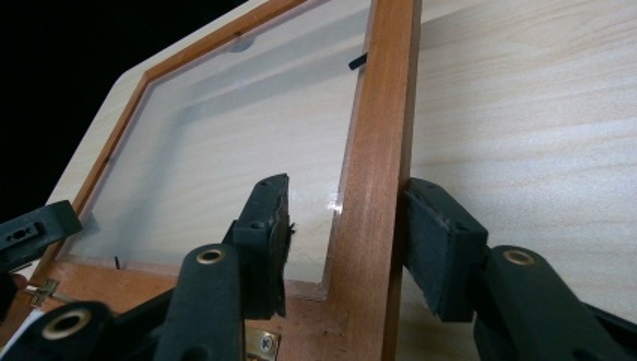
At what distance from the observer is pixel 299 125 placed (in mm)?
206

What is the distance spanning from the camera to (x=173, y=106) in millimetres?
337

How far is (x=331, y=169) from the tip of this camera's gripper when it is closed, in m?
0.063

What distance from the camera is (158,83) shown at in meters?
0.389

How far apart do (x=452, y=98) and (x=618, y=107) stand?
5.9 cm

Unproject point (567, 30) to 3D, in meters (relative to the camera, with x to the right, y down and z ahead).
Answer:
(0.105, -0.063, 0.137)

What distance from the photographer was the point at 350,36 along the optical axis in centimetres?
21.8

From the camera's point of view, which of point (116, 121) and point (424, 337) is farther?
point (116, 121)

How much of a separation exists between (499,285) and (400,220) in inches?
1.09

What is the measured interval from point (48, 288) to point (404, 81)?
0.759 feet

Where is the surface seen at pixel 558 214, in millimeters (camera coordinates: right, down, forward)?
(82, 12, 110)

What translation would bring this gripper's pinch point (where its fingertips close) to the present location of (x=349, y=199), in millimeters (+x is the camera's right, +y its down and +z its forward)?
(0, -1, -20)

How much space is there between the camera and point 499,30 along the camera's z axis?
0.512 ft

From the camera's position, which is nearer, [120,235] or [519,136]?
[519,136]

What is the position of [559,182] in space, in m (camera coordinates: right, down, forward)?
(0.085, 0.001, 0.114)

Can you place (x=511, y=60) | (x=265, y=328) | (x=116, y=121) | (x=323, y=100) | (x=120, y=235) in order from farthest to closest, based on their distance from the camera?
(x=116, y=121), (x=120, y=235), (x=323, y=100), (x=511, y=60), (x=265, y=328)

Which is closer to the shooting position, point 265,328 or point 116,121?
point 265,328

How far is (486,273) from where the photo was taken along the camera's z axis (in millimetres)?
68

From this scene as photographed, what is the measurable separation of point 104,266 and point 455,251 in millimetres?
181

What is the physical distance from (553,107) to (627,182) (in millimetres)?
38

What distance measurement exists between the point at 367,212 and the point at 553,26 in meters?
0.130

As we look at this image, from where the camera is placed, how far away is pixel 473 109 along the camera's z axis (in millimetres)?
145

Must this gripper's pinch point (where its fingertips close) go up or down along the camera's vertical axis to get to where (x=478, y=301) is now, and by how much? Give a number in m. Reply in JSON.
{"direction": "down", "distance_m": 0.020}

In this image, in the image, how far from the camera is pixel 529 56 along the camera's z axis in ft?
0.464

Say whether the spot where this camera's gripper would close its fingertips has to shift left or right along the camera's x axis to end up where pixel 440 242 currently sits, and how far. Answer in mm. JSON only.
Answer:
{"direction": "right", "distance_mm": 18}

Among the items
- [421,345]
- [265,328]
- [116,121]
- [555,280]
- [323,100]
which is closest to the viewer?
[555,280]

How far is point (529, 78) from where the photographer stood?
0.137m
